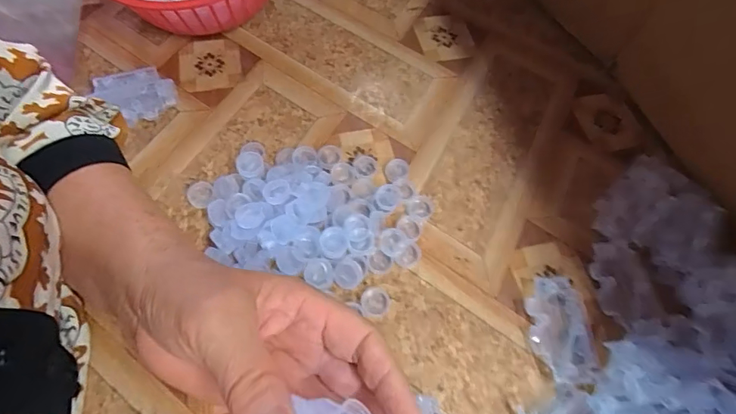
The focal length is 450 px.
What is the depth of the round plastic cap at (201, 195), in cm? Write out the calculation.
Edge pixels: (200, 181), (200, 209)
True size ~ 2.3 cm
Size in pixels = 209 - 181 = 28 px
Depth = focal length * true size / size in pixels = 450 * 2.3 / 28 = 37.0 cm
